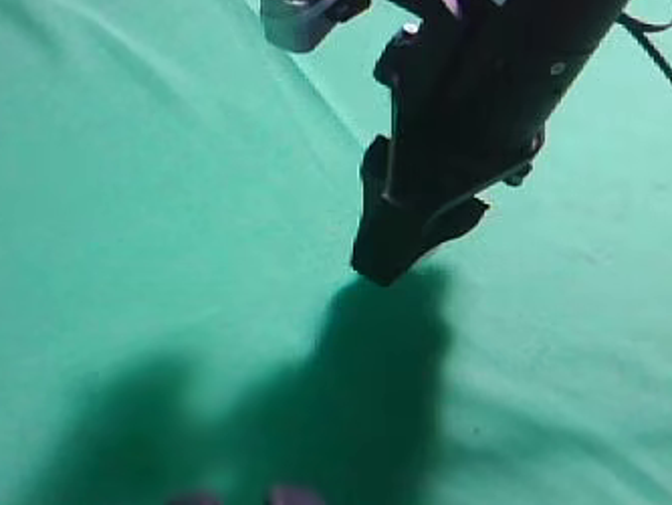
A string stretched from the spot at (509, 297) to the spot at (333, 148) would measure 13.8 centimetres.
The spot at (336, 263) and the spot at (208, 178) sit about 9.2 centimetres from each other.
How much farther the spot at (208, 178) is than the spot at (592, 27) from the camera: 19.3 centimetres.
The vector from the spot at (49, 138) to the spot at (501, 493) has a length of 31.4 centimetres.
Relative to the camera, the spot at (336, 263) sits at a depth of 50.5 centimetres.
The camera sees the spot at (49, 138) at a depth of 55.3 centimetres.
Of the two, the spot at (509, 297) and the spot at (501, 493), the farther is the spot at (509, 297).
